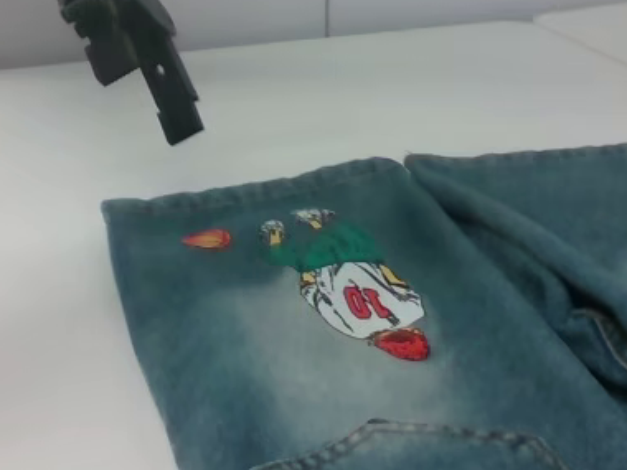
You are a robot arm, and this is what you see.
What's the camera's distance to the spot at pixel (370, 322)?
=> 18.7in
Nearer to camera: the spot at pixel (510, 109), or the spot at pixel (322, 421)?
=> the spot at pixel (322, 421)
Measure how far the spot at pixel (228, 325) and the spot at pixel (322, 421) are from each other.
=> 3.3in
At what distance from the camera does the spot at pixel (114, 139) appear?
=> 28.2in
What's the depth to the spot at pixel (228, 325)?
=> 18.5in
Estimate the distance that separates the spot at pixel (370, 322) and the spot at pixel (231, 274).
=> 3.3in
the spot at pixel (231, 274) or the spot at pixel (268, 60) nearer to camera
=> the spot at pixel (231, 274)
